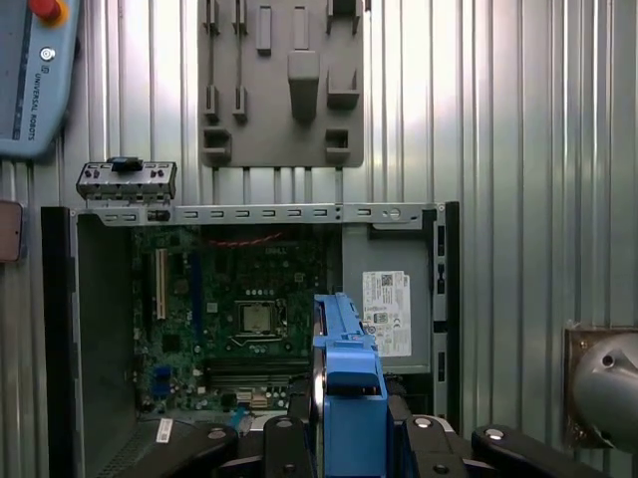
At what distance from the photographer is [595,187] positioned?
519 millimetres

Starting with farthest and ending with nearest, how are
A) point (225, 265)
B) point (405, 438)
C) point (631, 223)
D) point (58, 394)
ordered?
point (631, 223) → point (225, 265) → point (58, 394) → point (405, 438)

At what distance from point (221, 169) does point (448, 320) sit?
1.082 feet

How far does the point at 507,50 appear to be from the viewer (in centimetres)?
51.3

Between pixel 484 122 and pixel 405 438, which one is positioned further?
pixel 484 122

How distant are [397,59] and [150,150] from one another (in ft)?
1.119

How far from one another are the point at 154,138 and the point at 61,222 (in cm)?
20.6

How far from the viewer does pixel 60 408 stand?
0.335m

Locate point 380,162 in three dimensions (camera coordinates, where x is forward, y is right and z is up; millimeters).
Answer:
(511, 80, 105)

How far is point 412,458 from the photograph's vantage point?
0.098m

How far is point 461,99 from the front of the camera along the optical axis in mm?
512

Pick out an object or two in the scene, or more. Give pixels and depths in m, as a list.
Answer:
- motherboard (249, 310): 0.488 m
- power supply (388, 310): 0.354 m
- teach pendant (35, 74): 0.463 m
- disk (343, 368): 0.135 m

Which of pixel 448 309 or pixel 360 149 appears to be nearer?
pixel 448 309

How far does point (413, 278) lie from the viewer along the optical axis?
35.4 centimetres

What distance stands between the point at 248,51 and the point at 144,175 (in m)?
0.229

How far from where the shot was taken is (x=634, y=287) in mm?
523

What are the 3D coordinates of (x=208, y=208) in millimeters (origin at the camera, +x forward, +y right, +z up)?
(335, -94, 30)

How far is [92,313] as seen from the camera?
368 mm
